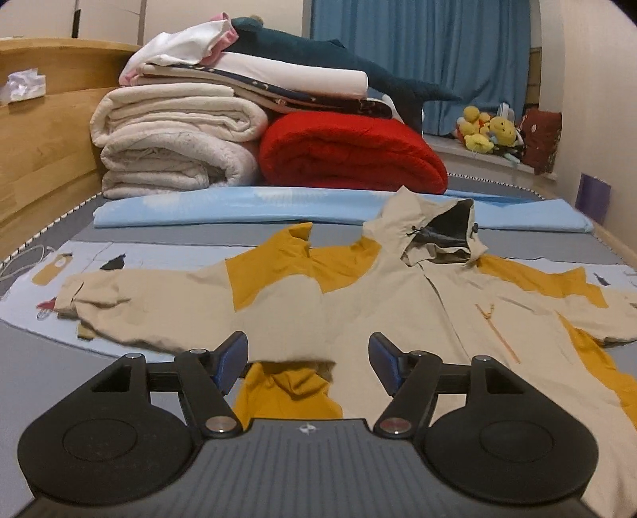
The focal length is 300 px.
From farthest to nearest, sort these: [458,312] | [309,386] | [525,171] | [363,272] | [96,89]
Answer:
[525,171] → [96,89] → [363,272] → [458,312] → [309,386]

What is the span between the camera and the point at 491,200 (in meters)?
1.019

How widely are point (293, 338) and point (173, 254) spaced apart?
38.0 centimetres

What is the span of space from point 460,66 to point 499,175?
3.308ft

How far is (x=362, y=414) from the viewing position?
27.6cm

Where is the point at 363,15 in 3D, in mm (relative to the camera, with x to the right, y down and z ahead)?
(359, -1684, 1436)

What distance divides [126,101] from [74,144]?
0.232 m

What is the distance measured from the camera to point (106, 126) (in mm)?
774

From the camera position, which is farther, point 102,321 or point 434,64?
point 434,64

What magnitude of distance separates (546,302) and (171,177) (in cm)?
100.7

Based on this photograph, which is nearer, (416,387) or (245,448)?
(245,448)

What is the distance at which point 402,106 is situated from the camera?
3.014 feet

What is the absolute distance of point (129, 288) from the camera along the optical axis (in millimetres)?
420

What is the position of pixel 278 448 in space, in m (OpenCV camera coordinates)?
(-0.007, 0.038, 0.053)

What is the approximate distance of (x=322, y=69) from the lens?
79.0cm

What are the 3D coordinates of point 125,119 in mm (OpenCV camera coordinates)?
(-623, -491, 761)

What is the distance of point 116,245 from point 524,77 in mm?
2667

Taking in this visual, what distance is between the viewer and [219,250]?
0.587m

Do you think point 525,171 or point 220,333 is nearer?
point 220,333

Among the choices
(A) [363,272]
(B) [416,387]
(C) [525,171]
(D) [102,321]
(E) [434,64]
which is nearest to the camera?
(B) [416,387]

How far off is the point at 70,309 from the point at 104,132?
0.766m

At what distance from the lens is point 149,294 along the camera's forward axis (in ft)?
1.359

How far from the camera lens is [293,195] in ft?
2.532
